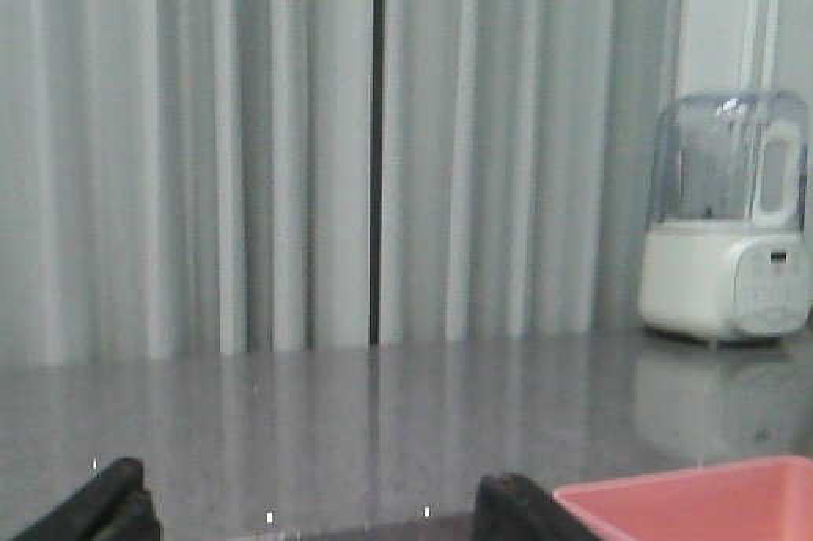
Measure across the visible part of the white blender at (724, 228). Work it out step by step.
Physical size: about 38.6 cm
Endpoints: (724, 95), (724, 340)
Size in pixels = 340 - 95 = 245 px
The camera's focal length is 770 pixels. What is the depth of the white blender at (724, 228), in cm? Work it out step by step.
Depth = focal length * physical size / size in pixels = 770 * 38.6 / 245 = 121.3 cm
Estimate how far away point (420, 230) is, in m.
1.233
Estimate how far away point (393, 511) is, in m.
0.543
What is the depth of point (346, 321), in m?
1.206
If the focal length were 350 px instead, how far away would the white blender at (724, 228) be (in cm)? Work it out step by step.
Depth = focal length * physical size / size in pixels = 350 * 38.6 / 245 = 55.1 cm
